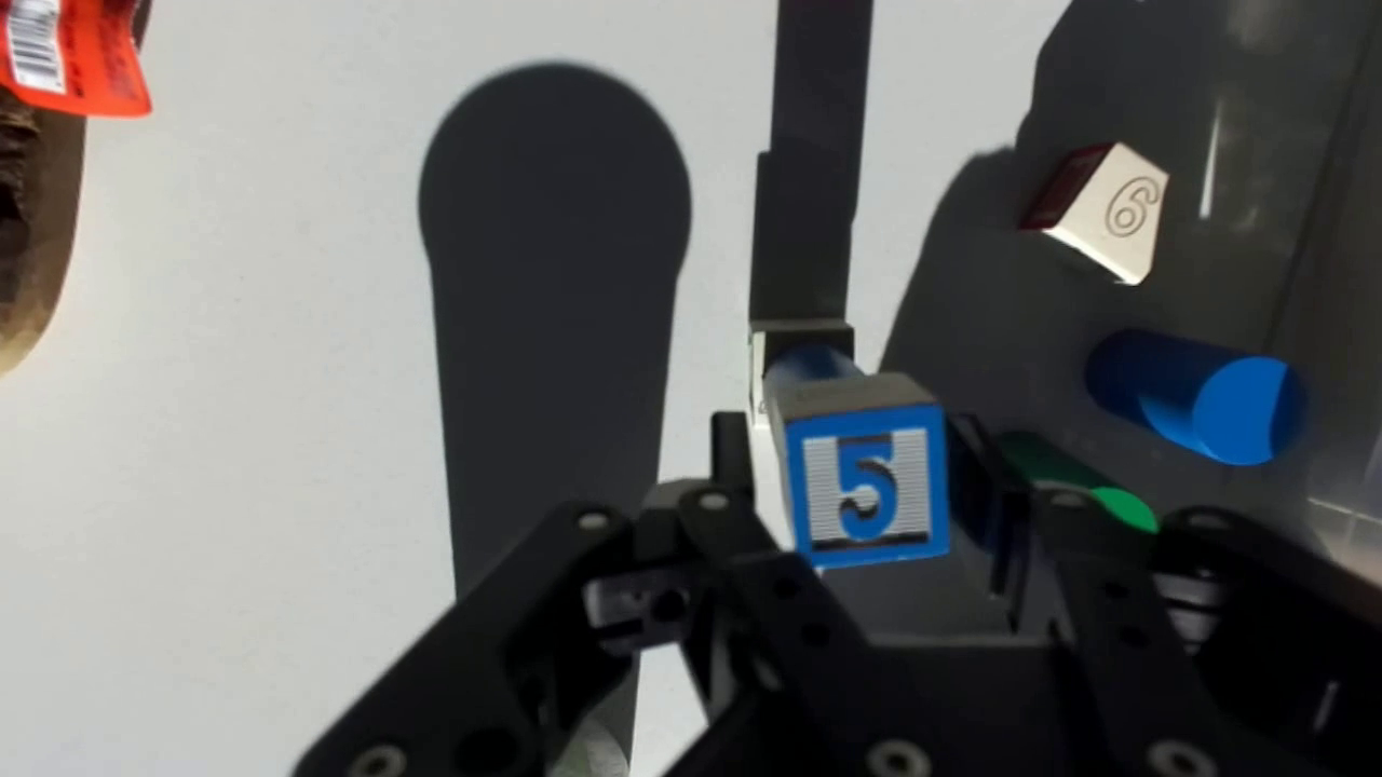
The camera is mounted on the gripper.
- est. length of the cylinder at (1202, 392) (cm): 6.2
- Euclidean the cube at (1096, 212)–the cylinder at (1202, 392) (cm): 5.8
- the cylinder at (1202, 392) width (real) (cm): 3.0
- the cube at (1096, 212) span across (cm): 3.4
